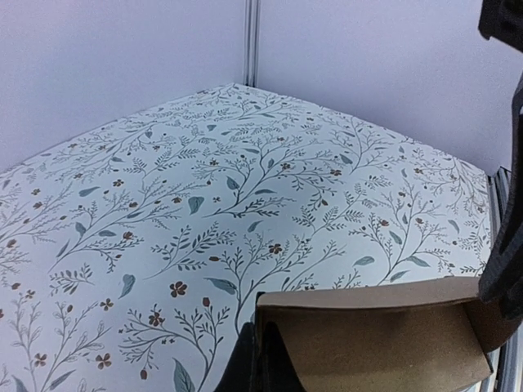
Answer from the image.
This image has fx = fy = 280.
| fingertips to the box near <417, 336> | 7.2 cm |
